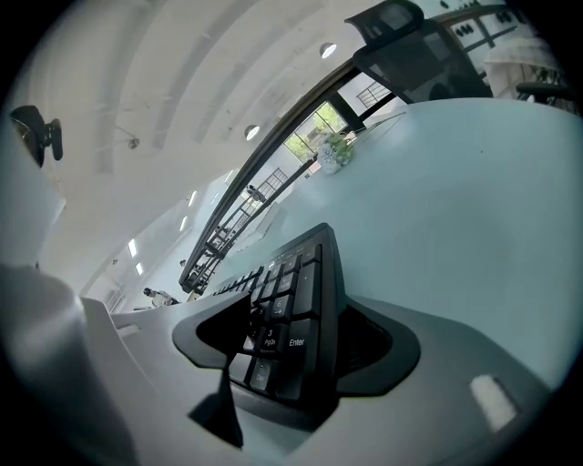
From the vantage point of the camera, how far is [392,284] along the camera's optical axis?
0.318 ft

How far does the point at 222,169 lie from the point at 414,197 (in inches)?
199.50

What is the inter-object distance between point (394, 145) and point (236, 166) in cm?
552.2

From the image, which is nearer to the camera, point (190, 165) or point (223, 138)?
point (190, 165)

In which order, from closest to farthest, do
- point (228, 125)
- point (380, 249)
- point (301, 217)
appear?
point (380, 249) < point (301, 217) < point (228, 125)

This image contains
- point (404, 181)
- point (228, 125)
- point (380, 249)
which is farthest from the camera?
point (228, 125)

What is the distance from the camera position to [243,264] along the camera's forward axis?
44.1cm

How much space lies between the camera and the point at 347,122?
19.80 inches

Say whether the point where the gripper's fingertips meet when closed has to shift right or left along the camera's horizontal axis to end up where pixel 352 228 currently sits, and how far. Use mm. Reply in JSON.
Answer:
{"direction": "right", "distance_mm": 89}

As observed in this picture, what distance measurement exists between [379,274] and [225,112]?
505.5cm

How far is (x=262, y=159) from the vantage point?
637mm

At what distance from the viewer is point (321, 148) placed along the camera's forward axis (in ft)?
1.101

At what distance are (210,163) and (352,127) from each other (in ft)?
15.050

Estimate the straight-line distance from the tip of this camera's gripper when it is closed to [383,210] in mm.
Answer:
149

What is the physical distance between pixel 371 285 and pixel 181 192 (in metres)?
3.891

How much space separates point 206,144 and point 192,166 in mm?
1093

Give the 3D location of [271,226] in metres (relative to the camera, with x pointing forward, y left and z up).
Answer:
(0.468, 0.068, 0.004)

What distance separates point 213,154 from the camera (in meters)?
3.973

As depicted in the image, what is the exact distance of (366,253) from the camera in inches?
5.37

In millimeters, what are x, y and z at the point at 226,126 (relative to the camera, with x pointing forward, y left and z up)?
(3647, 2128, 3294)

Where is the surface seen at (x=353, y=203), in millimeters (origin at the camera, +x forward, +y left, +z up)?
(208, -99, 38)

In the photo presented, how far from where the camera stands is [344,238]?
0.577ft

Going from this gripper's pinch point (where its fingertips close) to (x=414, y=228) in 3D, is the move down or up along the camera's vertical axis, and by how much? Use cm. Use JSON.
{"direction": "up", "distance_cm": 5.1}

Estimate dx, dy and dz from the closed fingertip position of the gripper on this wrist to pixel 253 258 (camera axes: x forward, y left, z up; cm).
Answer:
(29.6, 10.8, -4.0)

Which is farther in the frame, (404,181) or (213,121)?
(213,121)

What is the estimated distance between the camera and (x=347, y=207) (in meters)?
0.213

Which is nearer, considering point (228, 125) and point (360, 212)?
point (360, 212)
